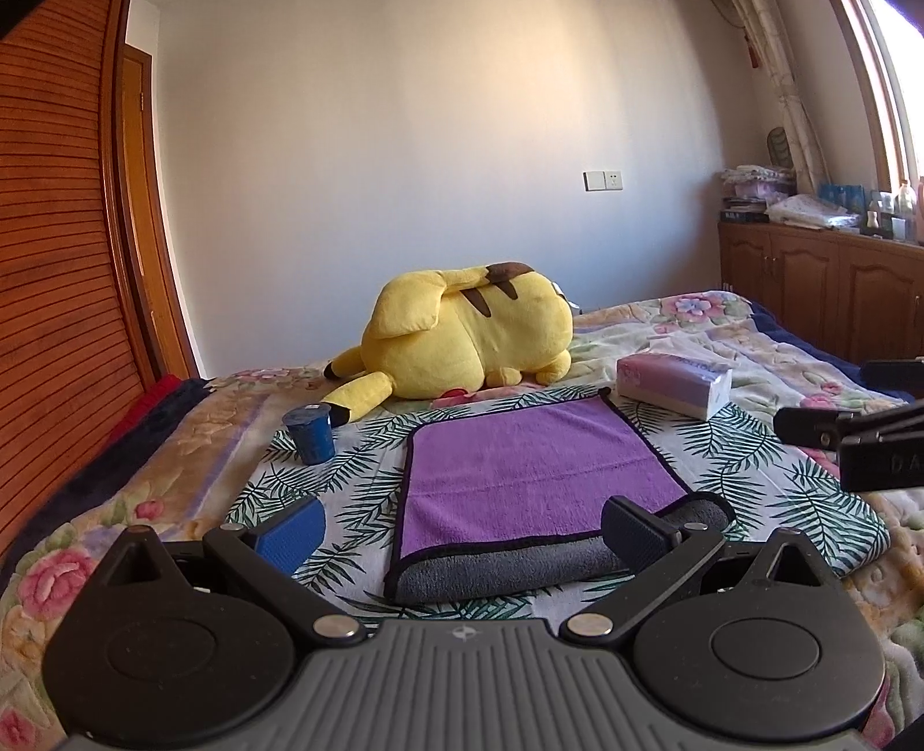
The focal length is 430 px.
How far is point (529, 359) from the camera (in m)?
0.742
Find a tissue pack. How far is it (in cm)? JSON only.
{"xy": [675, 383], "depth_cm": 51.2}
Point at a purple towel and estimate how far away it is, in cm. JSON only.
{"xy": [536, 462], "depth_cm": 46.2}
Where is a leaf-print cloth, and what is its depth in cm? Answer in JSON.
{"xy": [358, 496], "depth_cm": 45.1}
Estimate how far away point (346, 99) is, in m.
1.351
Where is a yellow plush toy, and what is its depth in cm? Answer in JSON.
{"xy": [462, 341], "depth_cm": 71.6}
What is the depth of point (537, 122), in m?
1.442
